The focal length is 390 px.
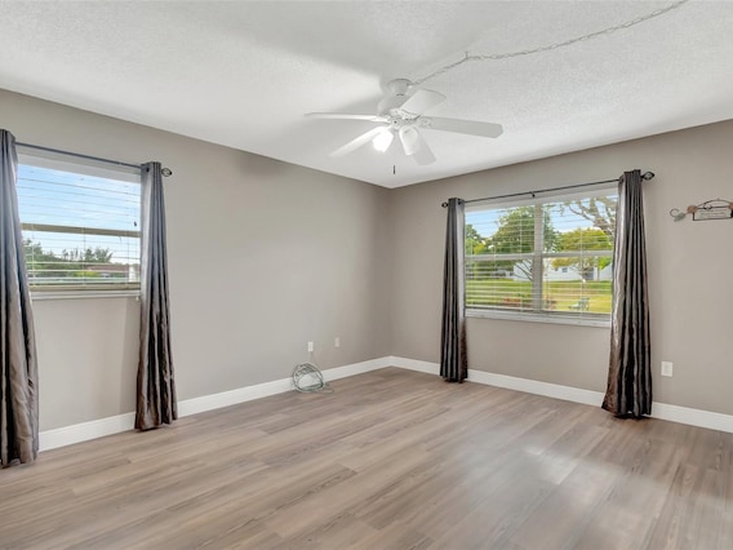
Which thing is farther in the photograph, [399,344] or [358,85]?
[399,344]

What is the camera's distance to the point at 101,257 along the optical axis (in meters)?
3.27

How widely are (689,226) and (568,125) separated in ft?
4.56

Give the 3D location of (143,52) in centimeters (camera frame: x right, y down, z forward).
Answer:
(-127, -128, 231)

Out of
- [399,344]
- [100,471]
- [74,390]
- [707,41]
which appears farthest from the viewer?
[399,344]

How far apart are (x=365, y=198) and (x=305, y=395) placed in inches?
106

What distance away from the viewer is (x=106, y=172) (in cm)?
328

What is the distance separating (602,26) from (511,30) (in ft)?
1.49

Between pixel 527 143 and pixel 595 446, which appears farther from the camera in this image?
pixel 527 143

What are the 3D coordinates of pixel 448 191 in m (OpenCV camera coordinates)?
(1.08, -1.08, 5.04)

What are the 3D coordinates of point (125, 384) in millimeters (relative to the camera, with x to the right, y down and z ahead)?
(-1978, 901, 3332)

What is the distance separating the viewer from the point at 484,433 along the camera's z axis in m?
3.17

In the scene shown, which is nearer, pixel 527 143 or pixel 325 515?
pixel 325 515

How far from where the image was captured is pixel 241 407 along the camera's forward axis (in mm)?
3901

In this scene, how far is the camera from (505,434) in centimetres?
314

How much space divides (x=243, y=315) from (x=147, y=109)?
201cm

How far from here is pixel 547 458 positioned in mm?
2695

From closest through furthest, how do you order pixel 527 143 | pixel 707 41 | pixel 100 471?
pixel 707 41, pixel 100 471, pixel 527 143

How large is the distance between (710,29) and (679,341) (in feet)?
8.21

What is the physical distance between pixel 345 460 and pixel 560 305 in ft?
9.12

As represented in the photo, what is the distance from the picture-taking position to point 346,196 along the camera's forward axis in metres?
5.12

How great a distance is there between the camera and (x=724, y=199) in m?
3.11

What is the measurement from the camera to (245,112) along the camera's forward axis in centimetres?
312
